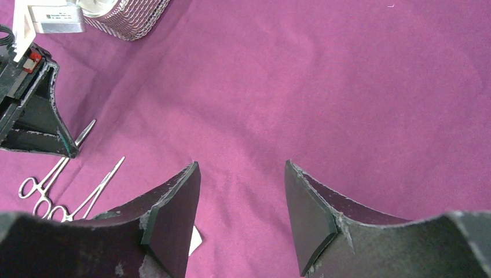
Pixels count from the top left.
* **forward end effector travel left to the cloth seen at (x=338, y=85):** 12.1 cm
* **the cloth seen at (x=338, y=85) left/right of gripper:** right
